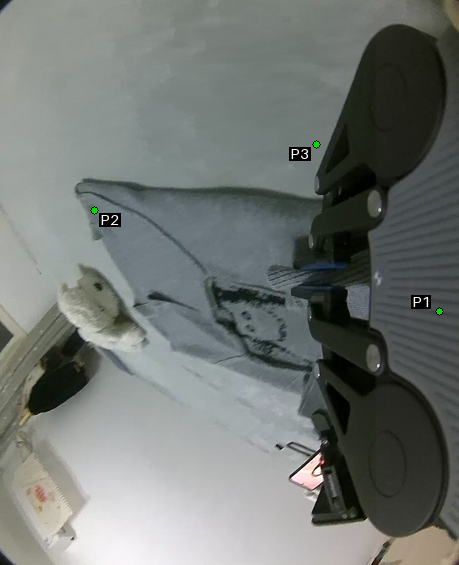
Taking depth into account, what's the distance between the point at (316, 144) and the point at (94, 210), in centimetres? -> approximately 27.9 centimetres
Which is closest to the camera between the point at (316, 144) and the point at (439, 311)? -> the point at (439, 311)
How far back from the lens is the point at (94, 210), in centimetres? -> approximately 29.6 centimetres
